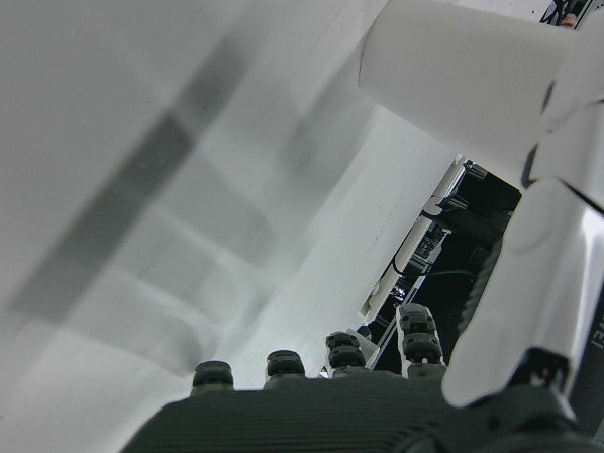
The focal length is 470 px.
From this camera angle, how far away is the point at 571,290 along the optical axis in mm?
79

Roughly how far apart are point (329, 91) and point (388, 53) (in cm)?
3.3

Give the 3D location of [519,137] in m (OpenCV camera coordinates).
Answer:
(0.078, -0.032, 0.167)

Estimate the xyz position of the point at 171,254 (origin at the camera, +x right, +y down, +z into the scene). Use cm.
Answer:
(-4.2, 0.9, 15.3)

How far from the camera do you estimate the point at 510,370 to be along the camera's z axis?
0.079 m

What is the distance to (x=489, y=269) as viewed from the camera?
0.097 meters

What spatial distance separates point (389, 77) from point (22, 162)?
0.149 meters

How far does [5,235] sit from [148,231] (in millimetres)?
41

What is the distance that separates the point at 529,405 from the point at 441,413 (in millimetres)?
15

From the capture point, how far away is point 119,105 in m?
0.111

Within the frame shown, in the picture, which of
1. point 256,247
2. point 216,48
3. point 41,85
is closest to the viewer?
point 41,85

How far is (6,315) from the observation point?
0.110 meters

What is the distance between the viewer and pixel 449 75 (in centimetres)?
18.0

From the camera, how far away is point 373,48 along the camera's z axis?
0.202 m

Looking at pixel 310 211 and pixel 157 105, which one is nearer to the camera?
pixel 157 105

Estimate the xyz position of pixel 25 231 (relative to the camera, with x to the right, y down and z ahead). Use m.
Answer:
(-0.060, 0.001, 0.103)

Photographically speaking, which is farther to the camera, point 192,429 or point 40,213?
point 40,213

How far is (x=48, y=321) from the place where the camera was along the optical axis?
121mm

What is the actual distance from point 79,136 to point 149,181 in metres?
0.026

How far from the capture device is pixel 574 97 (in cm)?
10.3

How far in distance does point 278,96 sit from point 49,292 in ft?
0.301

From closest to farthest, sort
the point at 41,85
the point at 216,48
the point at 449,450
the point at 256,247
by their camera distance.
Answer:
the point at 449,450, the point at 41,85, the point at 216,48, the point at 256,247
